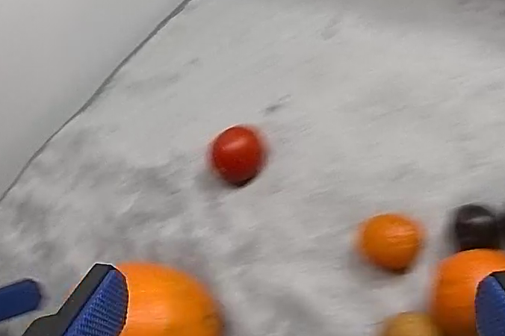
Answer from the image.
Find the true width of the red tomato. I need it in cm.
Roughly 3.3 cm.
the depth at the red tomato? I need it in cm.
About 24.9 cm from the camera.
